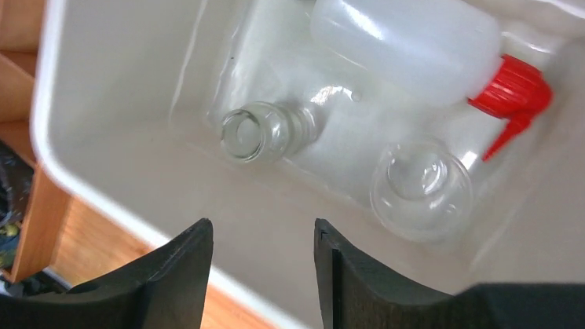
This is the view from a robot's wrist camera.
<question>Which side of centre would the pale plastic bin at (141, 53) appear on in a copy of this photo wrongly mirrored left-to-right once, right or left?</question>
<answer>right</answer>
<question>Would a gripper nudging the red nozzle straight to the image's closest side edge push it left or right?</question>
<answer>right</answer>
